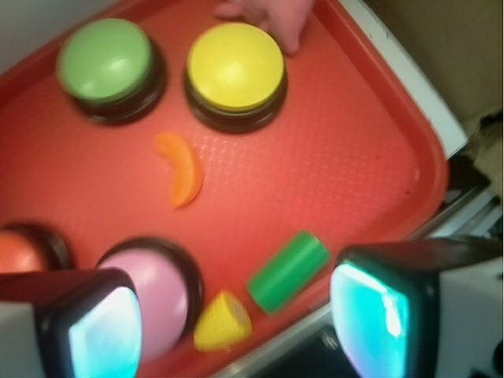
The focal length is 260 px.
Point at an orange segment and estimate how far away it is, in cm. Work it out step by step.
Pixel: (172, 146)
Opposite edges: (172, 133), (190, 201)
Span in the image = √((190 − 172)² + (201 − 133)²) = 70 px
Actual span ≈ 5.7 cm
Depth = focal length × actual span / span in the image = 260 × 5.7 / 70 = 21.2 cm
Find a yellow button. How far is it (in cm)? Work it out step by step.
Pixel: (235, 63)
Opposite edges: (203, 33), (268, 99)
Span in the image = √((268 − 203)² + (99 − 33)²) = 93 px
Actual span ≈ 7.0 cm
Depth = focal length × actual span / span in the image = 260 × 7.0 / 93 = 19.6 cm
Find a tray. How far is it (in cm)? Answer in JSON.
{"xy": [347, 168], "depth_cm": 21.8}
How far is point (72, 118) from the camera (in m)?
0.213
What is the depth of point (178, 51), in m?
0.223
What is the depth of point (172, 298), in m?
0.174
